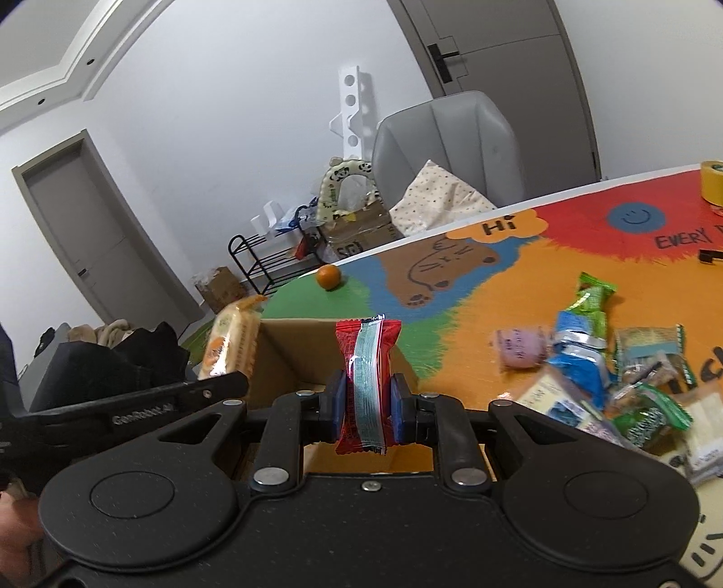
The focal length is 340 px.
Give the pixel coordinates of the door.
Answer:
[77,226]

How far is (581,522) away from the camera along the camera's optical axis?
38 mm

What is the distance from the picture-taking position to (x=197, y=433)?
76mm

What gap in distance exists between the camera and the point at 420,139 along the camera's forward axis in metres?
0.992

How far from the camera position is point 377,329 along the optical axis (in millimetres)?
135

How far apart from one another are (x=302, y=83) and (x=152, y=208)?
5.409 ft

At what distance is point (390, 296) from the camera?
47.0 centimetres

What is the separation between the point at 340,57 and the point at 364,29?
0.215 m

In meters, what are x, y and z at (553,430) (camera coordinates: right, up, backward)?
(0.046, -0.033, -0.072)

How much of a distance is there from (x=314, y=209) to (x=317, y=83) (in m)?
0.749

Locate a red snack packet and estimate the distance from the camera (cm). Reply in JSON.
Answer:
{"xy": [367, 376], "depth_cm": 12.1}

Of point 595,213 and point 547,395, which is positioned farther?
point 595,213

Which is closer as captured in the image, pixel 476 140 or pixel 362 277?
pixel 362 277

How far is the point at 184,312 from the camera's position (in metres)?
2.706

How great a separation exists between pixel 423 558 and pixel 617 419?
0.225m

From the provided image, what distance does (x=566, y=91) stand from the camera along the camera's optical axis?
1.385 metres

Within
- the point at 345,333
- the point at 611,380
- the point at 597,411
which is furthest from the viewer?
the point at 611,380

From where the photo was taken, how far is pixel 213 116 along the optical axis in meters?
1.804

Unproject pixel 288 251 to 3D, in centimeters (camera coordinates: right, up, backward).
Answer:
(-58.2, 33.6, -232.5)
